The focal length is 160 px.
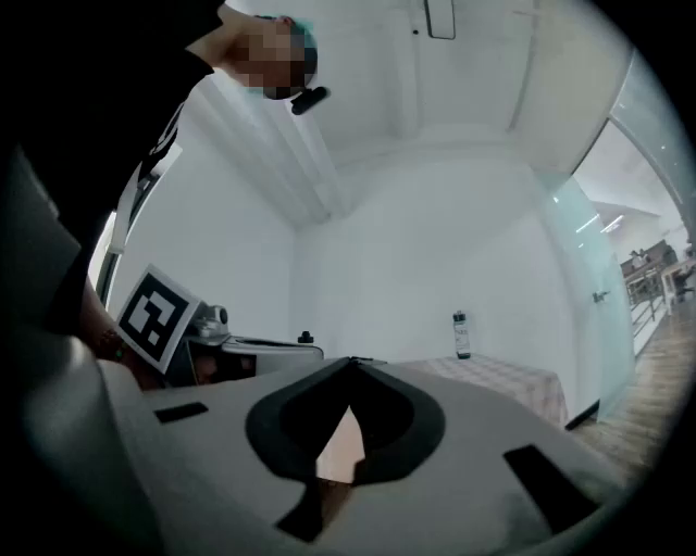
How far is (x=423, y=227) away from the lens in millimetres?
840

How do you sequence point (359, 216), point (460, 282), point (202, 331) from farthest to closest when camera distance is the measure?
point (359, 216) → point (460, 282) → point (202, 331)

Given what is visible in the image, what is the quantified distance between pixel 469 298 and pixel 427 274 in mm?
235

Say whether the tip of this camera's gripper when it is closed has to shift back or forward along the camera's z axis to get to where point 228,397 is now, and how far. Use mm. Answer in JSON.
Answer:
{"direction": "back", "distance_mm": 61}

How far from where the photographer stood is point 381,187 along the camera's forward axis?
99.1 centimetres

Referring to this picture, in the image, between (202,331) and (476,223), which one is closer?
(202,331)

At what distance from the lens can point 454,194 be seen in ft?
2.80

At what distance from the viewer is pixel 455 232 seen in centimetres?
78.7

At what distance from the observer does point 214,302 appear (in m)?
0.67

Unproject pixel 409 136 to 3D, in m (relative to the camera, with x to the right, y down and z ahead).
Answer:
(0.524, -1.198, 1.120)

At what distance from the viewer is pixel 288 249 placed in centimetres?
101.6

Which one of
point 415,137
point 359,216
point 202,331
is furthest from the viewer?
point 415,137

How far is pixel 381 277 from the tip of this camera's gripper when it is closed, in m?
0.73

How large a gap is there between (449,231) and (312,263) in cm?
79.1

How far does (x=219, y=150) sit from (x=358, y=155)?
0.99m

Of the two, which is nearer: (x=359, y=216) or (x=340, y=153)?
(x=359, y=216)

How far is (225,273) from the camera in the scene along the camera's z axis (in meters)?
0.77

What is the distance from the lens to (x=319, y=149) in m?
1.24

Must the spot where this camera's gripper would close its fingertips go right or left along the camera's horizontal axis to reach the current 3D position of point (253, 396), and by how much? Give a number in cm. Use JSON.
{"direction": "left", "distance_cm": 3.0}

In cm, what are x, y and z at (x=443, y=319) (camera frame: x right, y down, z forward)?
(43.7, 21.0, 68.5)

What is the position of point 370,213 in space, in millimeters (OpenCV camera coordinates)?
(129, -369, 946)

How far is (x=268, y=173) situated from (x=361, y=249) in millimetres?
710

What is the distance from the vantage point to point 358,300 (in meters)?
0.81

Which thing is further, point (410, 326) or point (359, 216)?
point (359, 216)

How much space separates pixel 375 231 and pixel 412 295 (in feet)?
1.33

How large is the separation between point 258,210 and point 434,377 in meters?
1.36

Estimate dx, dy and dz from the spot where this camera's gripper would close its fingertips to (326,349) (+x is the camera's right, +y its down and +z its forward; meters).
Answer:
(-0.103, 0.322, 0.668)
